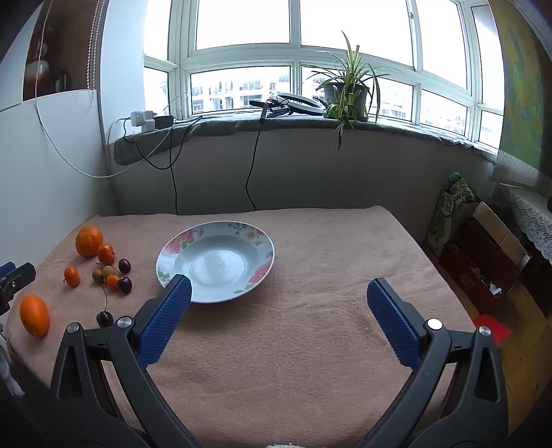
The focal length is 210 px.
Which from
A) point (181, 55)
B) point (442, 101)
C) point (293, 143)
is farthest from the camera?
point (442, 101)

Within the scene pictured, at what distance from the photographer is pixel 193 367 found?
6.58 inches

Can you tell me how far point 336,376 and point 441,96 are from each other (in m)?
1.891

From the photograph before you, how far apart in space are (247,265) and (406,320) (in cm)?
26.2

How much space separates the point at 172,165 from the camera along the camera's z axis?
538 millimetres

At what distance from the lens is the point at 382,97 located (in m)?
1.186

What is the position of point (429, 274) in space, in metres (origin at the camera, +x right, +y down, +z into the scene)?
(0.245, 0.092, 0.271)

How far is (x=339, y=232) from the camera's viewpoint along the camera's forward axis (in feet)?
1.275

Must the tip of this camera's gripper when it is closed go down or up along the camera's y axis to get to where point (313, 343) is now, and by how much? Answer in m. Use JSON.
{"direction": "down", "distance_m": 0.100}

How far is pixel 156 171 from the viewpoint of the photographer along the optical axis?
543 millimetres

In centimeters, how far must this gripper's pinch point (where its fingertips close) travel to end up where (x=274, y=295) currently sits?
15.0

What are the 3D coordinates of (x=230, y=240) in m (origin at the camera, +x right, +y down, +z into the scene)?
(-0.080, 0.039, 0.352)

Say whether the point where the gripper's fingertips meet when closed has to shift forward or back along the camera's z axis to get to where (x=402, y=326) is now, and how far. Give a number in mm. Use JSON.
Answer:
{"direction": "back", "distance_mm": 64}

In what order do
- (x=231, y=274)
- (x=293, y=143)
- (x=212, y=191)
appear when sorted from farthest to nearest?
(x=212, y=191)
(x=293, y=143)
(x=231, y=274)

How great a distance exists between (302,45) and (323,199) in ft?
3.476

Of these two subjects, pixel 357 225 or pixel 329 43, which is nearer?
pixel 357 225

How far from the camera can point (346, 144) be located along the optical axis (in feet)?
1.777

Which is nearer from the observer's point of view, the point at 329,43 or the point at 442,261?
the point at 442,261

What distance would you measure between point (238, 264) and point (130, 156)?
1.675ft

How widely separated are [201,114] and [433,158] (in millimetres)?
1258

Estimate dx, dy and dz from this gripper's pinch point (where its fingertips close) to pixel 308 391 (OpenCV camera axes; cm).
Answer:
(2.8, 12.9, 2.1)

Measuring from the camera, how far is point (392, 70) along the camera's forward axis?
1016 millimetres

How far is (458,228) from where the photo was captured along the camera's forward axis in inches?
22.16

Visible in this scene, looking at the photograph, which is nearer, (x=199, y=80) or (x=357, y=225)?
(x=357, y=225)

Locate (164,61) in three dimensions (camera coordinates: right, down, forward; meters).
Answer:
(-0.598, -0.824, 0.765)

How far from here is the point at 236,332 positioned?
0.696 feet

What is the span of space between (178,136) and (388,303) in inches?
23.28
